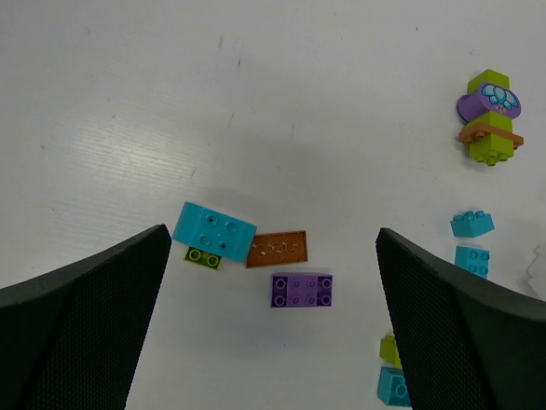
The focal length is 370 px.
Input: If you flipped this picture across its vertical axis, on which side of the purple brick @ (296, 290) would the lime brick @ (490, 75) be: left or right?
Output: Left
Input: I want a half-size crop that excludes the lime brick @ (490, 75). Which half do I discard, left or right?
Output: Right
